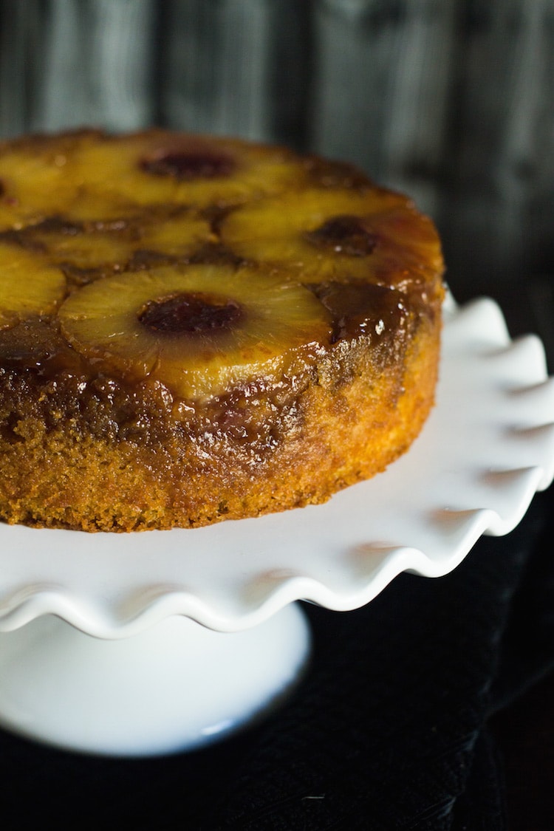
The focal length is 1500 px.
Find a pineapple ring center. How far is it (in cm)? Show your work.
Position in the image: (190, 313)
Edges: (138, 316), (242, 311)
Apparent size = sqrt((242 - 138)^2 + (316 - 311)^2) = 104 px
Physical size ≈ 3.1 cm
Depth = focal length * physical size / apparent size = 1500 * 3.1 / 104 = 44.7 cm
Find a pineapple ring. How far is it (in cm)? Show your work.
Position in the image: (204, 346)
Edges: (61, 324), (331, 329)
Apparent size = sqrt((331 - 61)^2 + (329 - 324)^2) = 270 px
Physical size ≈ 8.0 cm
Depth = focal length * physical size / apparent size = 1500 * 8.0 / 270 = 44.4 cm
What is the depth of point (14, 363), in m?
0.436
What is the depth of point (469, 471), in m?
0.476
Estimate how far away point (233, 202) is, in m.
0.544
